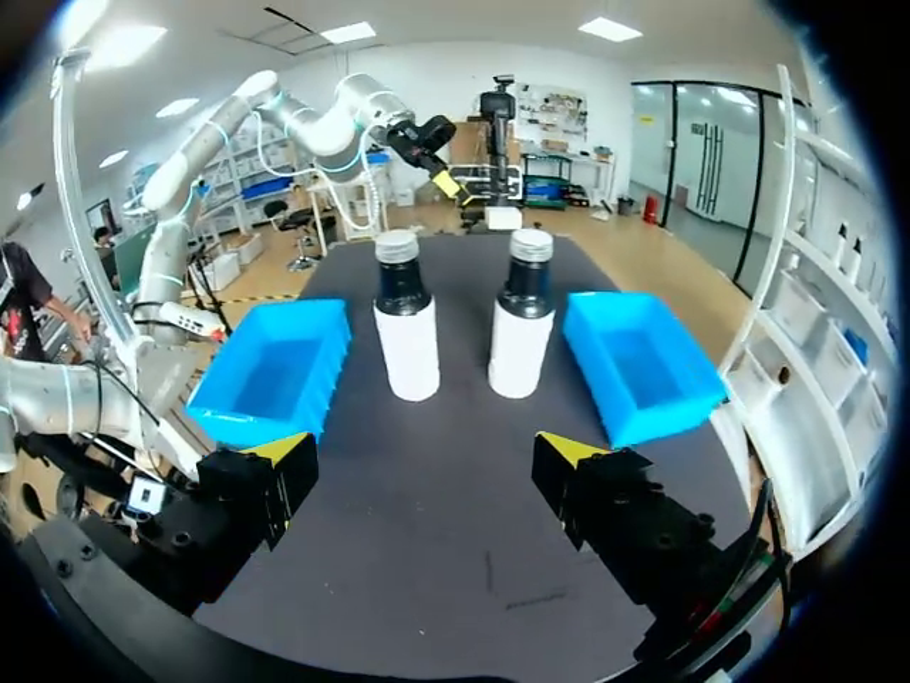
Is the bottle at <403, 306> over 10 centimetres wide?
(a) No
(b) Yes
a
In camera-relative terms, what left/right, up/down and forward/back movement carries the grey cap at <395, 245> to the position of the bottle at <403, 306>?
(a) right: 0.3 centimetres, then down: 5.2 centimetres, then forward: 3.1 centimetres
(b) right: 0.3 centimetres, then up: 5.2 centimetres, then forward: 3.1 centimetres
a
